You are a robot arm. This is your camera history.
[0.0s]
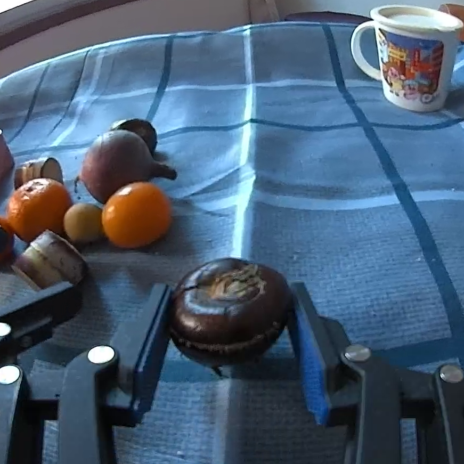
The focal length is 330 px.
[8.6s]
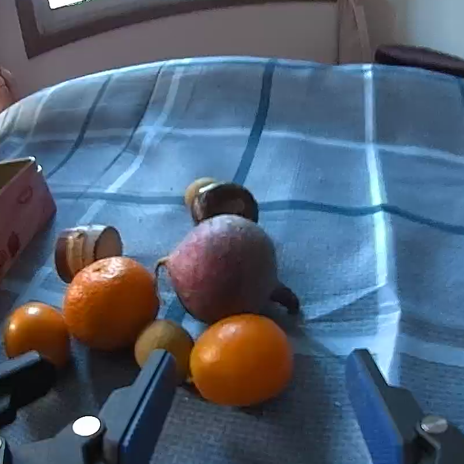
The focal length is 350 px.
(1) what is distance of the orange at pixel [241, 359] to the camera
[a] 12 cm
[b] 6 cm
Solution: [a]
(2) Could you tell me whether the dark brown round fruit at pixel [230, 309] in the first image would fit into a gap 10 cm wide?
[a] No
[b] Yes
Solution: [b]
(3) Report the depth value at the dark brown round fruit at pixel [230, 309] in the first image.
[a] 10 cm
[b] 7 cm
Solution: [a]
